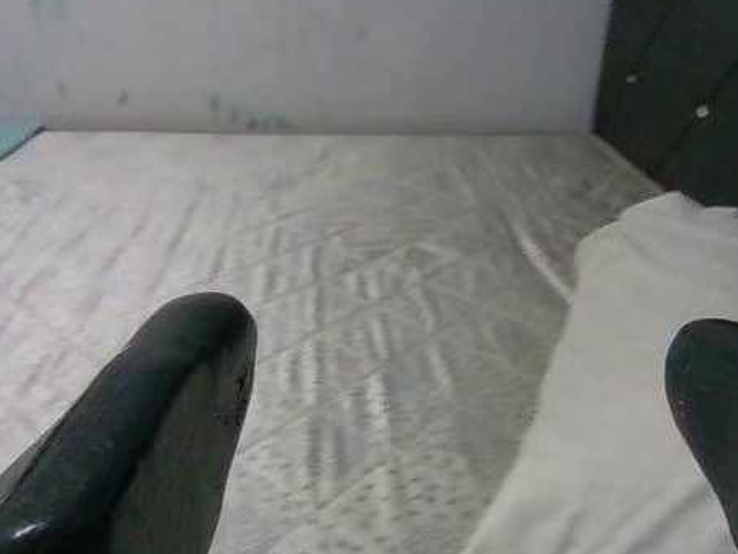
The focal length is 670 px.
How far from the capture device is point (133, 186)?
1133 mm

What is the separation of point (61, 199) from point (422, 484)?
2.600 ft

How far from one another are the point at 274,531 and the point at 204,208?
0.65 meters

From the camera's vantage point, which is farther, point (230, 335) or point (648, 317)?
point (648, 317)

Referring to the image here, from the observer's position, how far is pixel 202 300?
96 millimetres

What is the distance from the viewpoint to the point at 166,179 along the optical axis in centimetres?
116.8

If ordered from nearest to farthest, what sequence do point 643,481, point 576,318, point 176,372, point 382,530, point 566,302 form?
point 176,372, point 643,481, point 382,530, point 576,318, point 566,302

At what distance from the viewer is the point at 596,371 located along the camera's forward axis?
20.15 inches

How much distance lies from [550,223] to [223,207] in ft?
1.68

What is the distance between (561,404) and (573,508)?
9.9cm

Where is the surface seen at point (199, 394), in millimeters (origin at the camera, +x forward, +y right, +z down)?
(81, -20, 14)

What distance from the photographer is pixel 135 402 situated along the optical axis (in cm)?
7.2

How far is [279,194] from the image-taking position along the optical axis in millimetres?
1122

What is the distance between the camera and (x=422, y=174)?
1217 mm

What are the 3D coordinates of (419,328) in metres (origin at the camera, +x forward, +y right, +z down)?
(0.773, 0.060, 0.061)

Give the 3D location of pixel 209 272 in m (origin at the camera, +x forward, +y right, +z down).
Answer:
(0.876, -0.203, -0.005)

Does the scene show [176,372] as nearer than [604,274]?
Yes

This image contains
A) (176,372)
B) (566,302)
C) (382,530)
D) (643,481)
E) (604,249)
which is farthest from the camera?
(566,302)

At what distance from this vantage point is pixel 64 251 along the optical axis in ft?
3.04

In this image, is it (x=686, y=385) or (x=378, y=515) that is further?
(x=378, y=515)

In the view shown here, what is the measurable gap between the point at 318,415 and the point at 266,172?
2.187ft

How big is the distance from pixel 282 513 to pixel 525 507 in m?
0.20

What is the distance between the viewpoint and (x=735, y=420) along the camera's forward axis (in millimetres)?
81
